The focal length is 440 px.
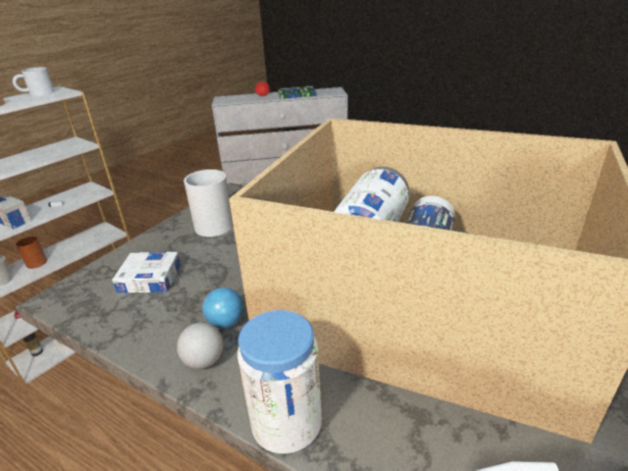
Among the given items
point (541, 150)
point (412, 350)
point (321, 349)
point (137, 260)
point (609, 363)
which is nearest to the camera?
point (609, 363)

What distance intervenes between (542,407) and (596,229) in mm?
245

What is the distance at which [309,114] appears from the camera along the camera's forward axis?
234.5 centimetres

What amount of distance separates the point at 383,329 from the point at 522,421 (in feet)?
0.584

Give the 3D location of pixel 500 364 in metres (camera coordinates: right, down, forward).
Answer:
(0.190, 0.131, 0.446)

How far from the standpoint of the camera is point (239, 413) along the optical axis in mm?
501

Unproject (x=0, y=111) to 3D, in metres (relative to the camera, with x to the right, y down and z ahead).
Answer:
(-0.967, -0.383, 1.353)

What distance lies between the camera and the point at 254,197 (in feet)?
1.683

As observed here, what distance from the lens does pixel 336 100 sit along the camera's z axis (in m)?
2.324

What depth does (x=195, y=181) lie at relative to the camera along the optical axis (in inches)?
33.24

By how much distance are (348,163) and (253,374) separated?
0.426 meters

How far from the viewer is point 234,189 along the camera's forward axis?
1.009 meters

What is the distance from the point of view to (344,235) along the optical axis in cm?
44.1

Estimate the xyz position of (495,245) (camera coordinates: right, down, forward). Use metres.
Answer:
(0.158, 0.009, 0.384)

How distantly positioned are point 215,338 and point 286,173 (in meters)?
0.229

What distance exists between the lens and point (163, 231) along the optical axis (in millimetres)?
863

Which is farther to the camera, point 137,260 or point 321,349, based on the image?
point 137,260

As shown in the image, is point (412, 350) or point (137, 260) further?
point (137, 260)

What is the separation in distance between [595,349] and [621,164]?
0.240 m

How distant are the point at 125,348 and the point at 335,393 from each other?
294 millimetres

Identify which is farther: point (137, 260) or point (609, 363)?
point (137, 260)

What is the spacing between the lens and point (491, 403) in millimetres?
479

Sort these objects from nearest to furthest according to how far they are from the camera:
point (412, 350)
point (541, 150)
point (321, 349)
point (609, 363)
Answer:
point (609, 363) → point (412, 350) → point (321, 349) → point (541, 150)
